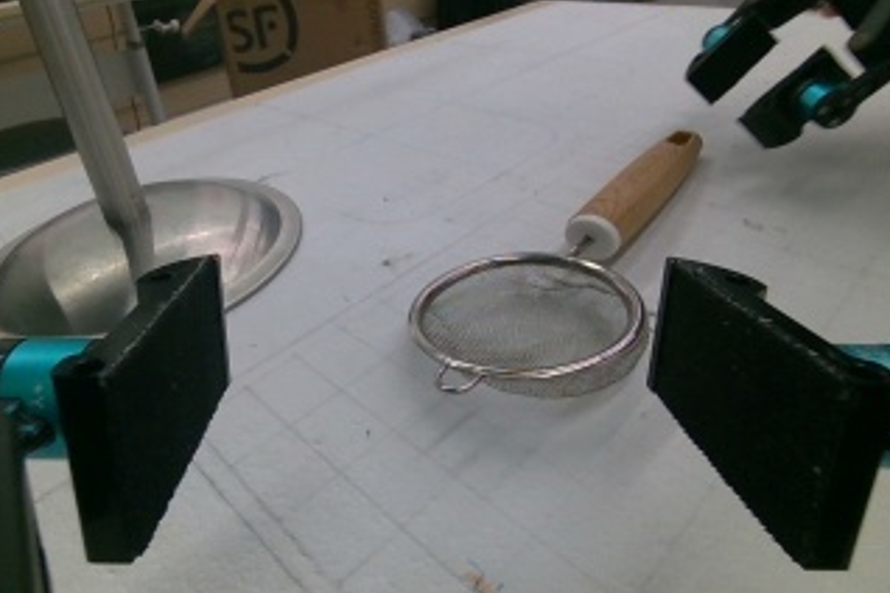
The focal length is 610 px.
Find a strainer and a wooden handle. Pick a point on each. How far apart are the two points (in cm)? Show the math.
Strainer: at (530, 320), depth ≈ 20.7 cm
Wooden handle: at (614, 216), depth ≈ 22.1 cm
Gap in the image plane ≈ 5.0 cm
Depth gap = 22.1 - 20.7 = 1.4 cm
Distance = √(gap in the image plane² + depth gap²) = √(5.0² + 1.4²) = 5.2 cm
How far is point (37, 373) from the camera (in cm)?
7.3
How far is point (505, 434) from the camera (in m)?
0.17
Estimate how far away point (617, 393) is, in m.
0.17
